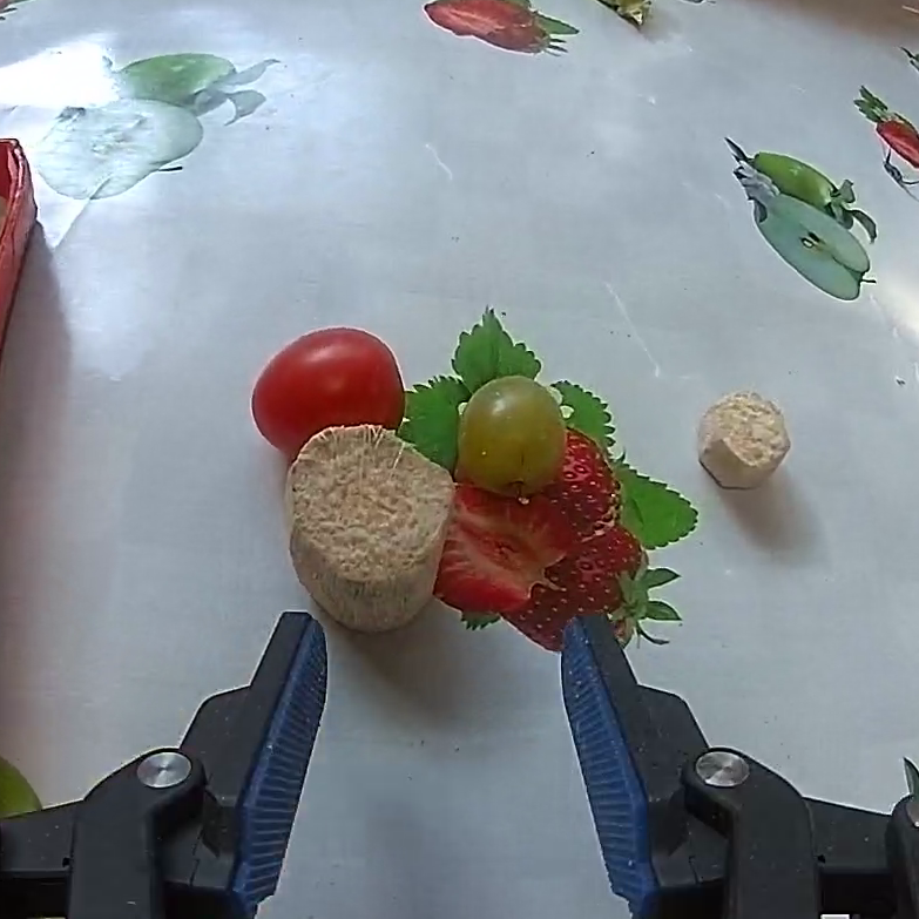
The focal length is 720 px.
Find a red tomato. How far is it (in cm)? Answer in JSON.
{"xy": [337, 377], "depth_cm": 15.3}
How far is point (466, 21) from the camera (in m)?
0.30
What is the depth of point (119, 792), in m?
0.07
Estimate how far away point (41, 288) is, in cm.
18.2
